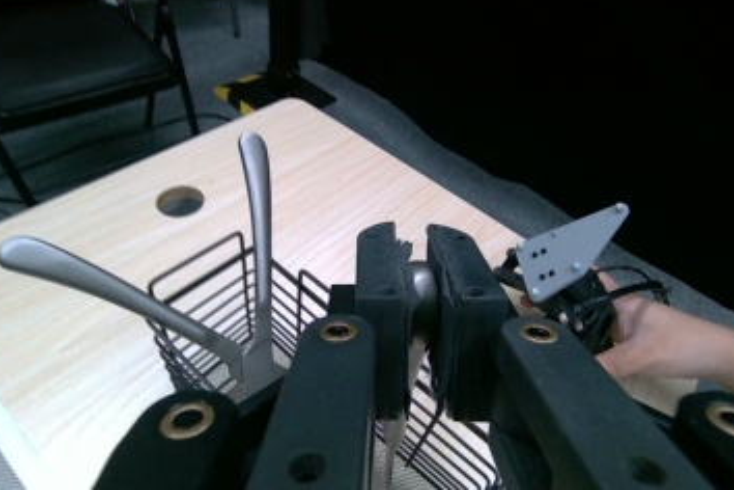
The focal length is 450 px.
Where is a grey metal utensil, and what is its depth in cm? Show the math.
Position in the image: (32, 256)
Edge pixels: (2, 243), (241, 358)
Span in pixels = sqrt((241 - 2)^2 + (358 - 243)^2) = 265 px
Physical span ≈ 13.4 cm
Depth = focal length * physical span / span in pixels = 450 * 13.4 / 265 = 22.8 cm
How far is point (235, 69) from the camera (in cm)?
184.7
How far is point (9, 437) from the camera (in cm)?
31.2
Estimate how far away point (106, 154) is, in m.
1.396
